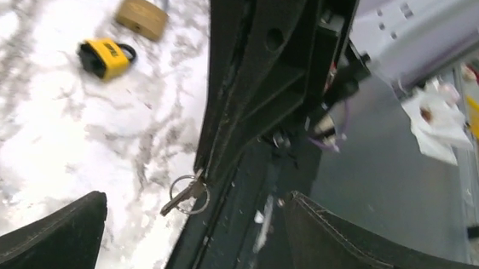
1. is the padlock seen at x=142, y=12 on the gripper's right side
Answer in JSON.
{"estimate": false}
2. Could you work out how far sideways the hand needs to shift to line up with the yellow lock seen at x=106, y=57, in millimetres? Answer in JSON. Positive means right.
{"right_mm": -112}
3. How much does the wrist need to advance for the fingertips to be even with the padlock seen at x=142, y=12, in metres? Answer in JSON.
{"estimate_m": 0.37}
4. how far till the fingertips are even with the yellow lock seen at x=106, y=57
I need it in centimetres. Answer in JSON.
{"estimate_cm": 26}
